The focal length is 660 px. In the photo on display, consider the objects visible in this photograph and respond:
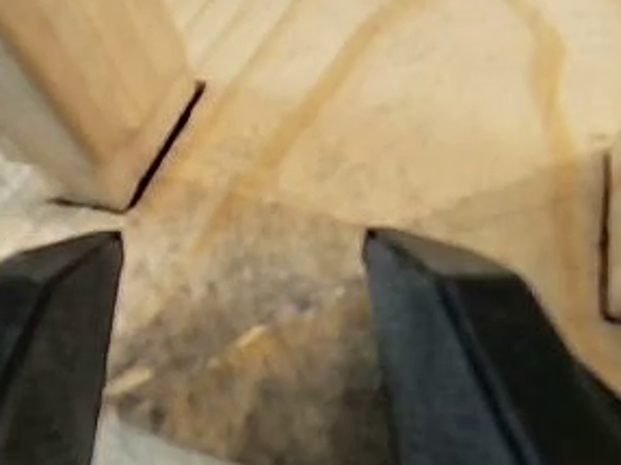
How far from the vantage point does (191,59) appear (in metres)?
0.143

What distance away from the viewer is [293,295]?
0.345 feet

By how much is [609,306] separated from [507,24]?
73 millimetres

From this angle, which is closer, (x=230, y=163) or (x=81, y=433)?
(x=81, y=433)

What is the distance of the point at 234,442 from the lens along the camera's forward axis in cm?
9.1

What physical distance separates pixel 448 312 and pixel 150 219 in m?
0.062

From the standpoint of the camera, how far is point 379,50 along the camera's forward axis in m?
0.145

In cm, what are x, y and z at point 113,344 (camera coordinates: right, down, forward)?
(-3.1, 1.8, 9.9)

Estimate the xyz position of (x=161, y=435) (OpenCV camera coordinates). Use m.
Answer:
(-0.021, 0.029, 0.091)

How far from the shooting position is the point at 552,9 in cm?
15.4

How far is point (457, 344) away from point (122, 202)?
70 mm

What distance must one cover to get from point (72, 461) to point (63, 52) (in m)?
0.059

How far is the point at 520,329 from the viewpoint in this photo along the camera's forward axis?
2.73 inches

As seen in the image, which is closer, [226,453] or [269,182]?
[226,453]

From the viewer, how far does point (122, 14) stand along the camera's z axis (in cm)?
10.8

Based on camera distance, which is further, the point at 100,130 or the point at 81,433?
the point at 100,130

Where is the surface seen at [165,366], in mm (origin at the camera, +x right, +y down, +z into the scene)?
(-22, 20, 97)

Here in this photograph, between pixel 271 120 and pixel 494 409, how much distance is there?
8.2 centimetres

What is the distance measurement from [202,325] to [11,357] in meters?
0.042

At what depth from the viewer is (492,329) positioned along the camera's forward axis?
69 mm

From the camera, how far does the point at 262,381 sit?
0.096 m
